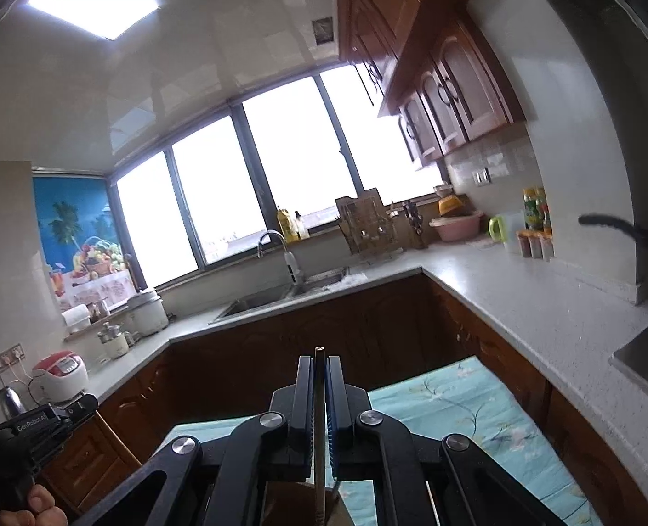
Which is closer to where the photo was taken from, pixel <124, 419> or pixel <479, 438>?

Pixel <479, 438> sits closer.

Could you figure out which of pixel <408, 85> and pixel <404, 232> is farther away?

The more distant is pixel <404, 232>.

Of the two, pixel <254, 216> and pixel <492, 183>, which is closest to the camera?

Pixel <492, 183>, by the look of it.

Depth to pixel <92, 302>, please.

Its depth is about 1.43 meters.

